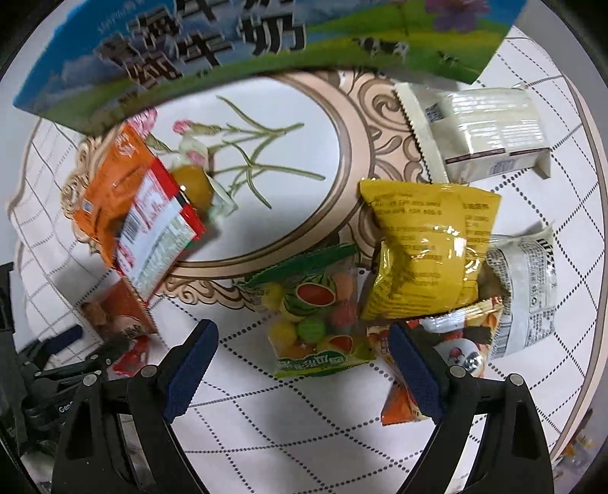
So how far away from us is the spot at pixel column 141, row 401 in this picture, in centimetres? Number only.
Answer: 4.9
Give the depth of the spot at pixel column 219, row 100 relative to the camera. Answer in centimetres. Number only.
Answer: 13.4
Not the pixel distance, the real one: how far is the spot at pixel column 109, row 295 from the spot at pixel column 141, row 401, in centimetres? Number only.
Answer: 19.8
